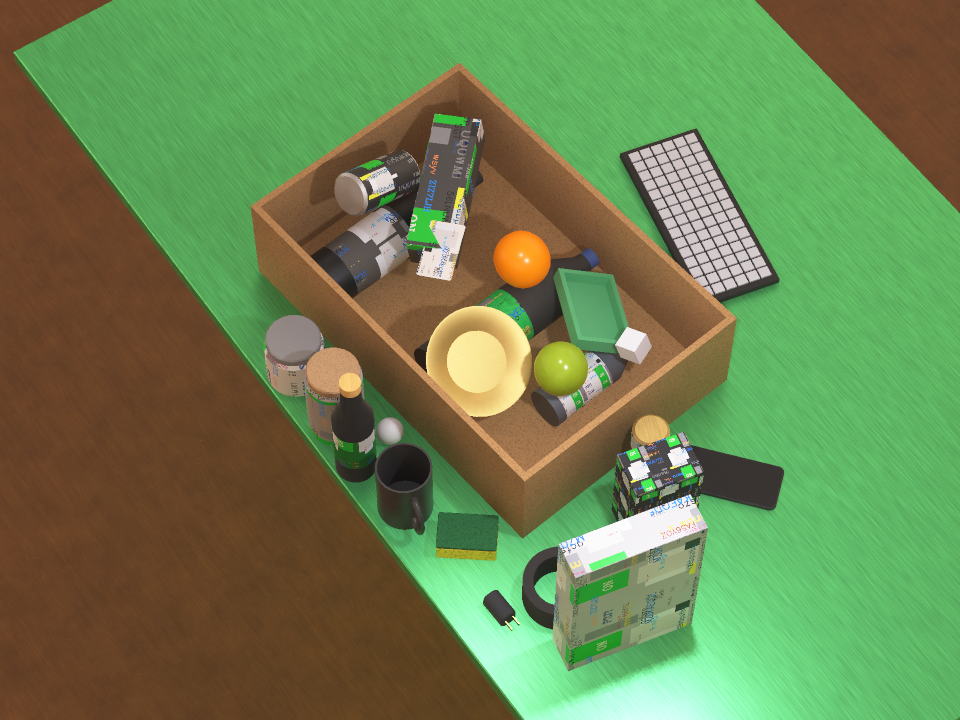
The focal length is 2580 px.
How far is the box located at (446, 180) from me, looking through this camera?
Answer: 3.78 m
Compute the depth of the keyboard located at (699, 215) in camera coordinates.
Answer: 3.92 m
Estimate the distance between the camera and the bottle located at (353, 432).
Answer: 3.57 m
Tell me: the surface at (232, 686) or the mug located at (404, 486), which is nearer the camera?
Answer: the mug located at (404, 486)
